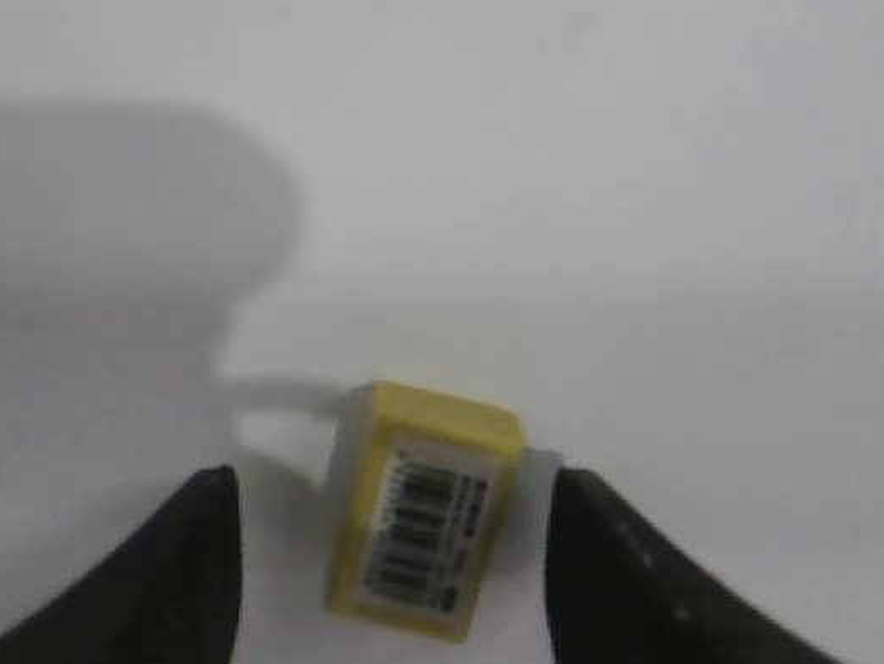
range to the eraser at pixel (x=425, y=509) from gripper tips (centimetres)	1.1
